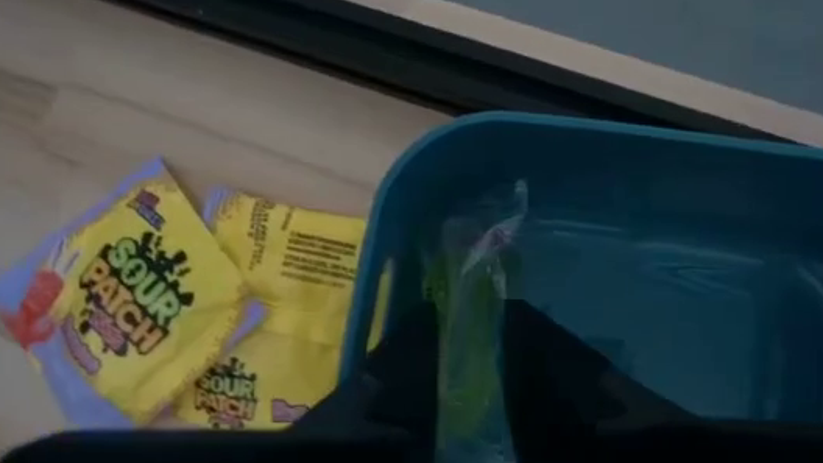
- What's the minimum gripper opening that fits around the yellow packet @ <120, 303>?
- 76 mm
